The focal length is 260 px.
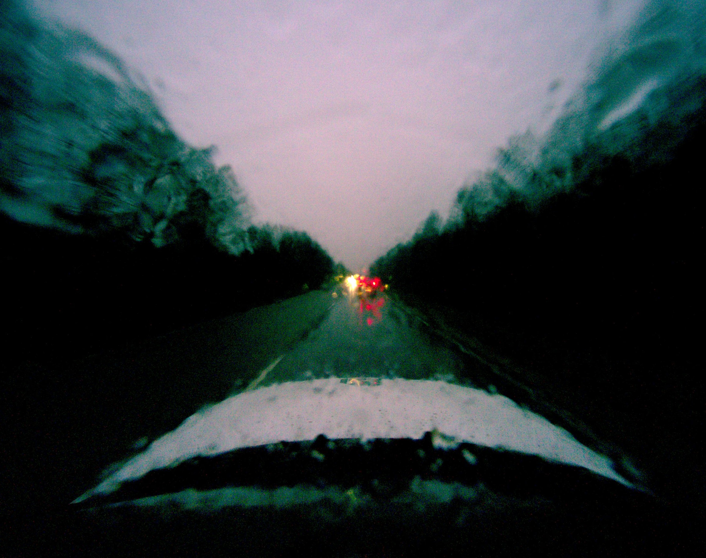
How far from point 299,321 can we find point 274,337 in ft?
8.47

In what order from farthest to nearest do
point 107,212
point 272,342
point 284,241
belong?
point 284,241
point 107,212
point 272,342

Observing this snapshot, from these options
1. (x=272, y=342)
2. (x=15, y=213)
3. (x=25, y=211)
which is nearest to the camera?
(x=272, y=342)

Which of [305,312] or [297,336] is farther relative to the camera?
[305,312]

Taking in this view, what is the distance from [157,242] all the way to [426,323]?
588 inches

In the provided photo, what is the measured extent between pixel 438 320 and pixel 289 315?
607cm

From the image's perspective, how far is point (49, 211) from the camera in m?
10.1

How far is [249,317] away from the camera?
10615 mm

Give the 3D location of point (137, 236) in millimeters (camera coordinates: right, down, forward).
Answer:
(-10689, -1976, 12791)

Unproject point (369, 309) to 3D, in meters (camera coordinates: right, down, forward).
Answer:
(0.96, 2.71, 22.55)

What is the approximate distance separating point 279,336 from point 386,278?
81.9 feet

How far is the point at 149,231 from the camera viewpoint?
1318cm

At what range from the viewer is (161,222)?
14.9 meters

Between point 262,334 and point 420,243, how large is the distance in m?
41.4

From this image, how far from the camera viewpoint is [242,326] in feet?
28.1

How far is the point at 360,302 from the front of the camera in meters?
22.5

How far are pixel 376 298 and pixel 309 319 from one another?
42.3ft

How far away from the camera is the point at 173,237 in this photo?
48.7ft

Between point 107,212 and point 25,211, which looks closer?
point 25,211

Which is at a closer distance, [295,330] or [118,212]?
[295,330]

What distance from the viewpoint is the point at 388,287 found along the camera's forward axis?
31.3 metres

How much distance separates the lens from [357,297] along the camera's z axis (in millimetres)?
22368

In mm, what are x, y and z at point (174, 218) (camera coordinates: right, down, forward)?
(-10710, -3403, 15423)
